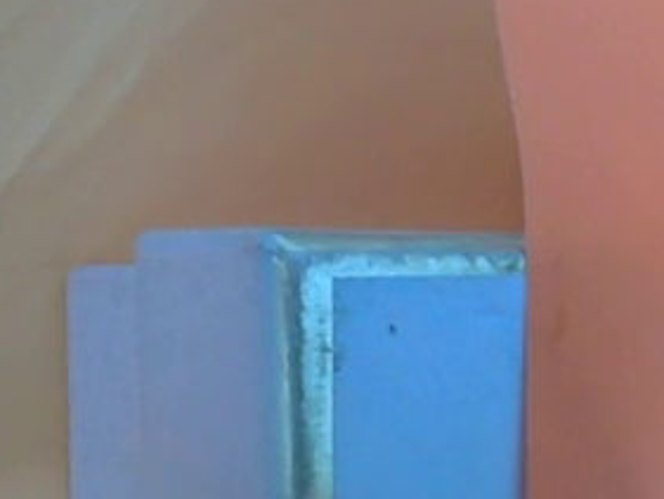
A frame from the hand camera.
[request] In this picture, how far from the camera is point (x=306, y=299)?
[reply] 62 mm
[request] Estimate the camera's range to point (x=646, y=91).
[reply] 82 mm
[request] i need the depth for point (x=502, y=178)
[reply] 161 mm
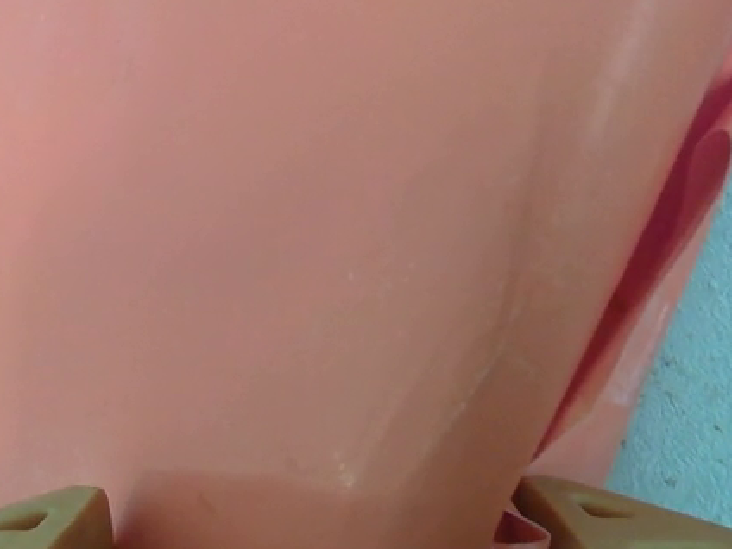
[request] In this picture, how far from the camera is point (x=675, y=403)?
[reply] 127 mm
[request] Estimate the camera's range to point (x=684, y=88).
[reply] 66 mm
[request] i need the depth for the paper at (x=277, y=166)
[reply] 82 mm
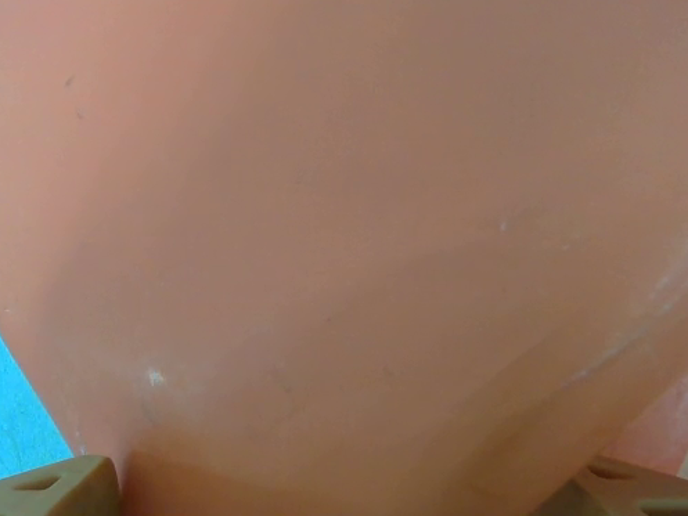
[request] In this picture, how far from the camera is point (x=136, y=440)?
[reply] 92 mm
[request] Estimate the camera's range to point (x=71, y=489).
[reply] 75 mm
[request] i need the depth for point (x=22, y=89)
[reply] 110 mm
